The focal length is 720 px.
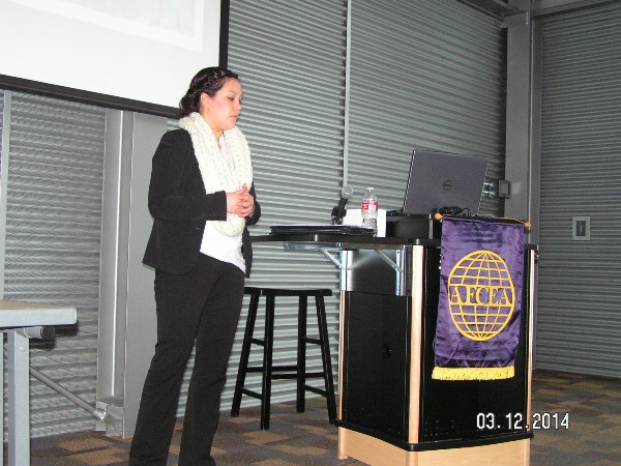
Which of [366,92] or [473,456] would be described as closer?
[473,456]

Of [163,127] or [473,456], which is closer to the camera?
[473,456]

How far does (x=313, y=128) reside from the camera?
458cm

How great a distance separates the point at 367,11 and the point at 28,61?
274 cm

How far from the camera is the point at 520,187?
6.07 metres

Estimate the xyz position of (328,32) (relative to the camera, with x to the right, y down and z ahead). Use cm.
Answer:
(12, -130, 469)

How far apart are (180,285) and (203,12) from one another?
1.63m

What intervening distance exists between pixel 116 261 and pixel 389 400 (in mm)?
1511

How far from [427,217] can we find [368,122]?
236 cm

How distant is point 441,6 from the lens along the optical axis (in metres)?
5.67

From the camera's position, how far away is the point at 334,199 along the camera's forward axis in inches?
186

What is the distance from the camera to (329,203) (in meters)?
4.68

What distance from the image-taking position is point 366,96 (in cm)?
494

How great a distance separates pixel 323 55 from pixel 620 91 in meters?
2.64

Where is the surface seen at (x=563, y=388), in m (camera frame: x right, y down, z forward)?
(1.78, 1.09, 5.07)

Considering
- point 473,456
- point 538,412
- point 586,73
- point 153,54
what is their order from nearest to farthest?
point 473,456 → point 153,54 → point 538,412 → point 586,73

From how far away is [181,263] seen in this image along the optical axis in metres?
2.35

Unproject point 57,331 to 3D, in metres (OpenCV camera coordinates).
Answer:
(-1.17, 0.46, 3.33)

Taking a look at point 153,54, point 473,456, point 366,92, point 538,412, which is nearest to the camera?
point 473,456

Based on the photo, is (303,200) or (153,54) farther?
(303,200)

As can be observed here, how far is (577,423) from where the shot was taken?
3.91 metres

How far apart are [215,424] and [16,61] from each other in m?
1.60

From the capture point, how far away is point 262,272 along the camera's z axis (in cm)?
426
